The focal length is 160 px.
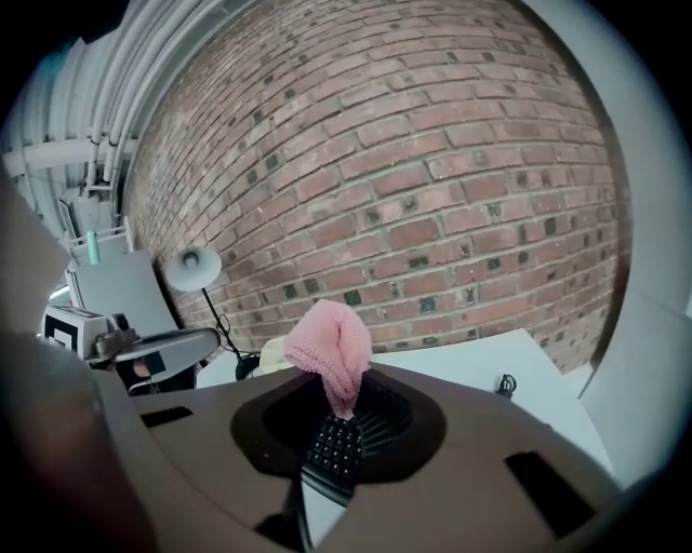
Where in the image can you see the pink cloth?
[330, 340]

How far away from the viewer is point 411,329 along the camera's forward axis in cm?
39.3

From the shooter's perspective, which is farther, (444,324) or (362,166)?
(444,324)

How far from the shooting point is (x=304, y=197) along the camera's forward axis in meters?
0.358

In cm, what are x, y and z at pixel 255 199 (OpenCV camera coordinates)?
(-24.5, -22.8, 39.2)

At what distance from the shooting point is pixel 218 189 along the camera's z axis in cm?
41.2

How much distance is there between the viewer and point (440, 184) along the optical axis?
274mm

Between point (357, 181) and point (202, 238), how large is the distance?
60.3 centimetres

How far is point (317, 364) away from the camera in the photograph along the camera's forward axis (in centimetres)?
7.4

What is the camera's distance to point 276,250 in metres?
0.428

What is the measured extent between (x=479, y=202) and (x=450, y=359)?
0.348 m

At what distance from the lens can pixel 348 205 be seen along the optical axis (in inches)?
13.39

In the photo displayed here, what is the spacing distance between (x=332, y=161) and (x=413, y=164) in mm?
175

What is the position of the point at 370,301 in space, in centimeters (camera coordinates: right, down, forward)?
(6.6, 5.2, 40.0)

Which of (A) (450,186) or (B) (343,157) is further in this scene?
(B) (343,157)

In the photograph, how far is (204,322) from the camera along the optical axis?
696 millimetres

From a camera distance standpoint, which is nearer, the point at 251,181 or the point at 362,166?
the point at 362,166

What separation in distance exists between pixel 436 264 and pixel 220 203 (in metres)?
0.655
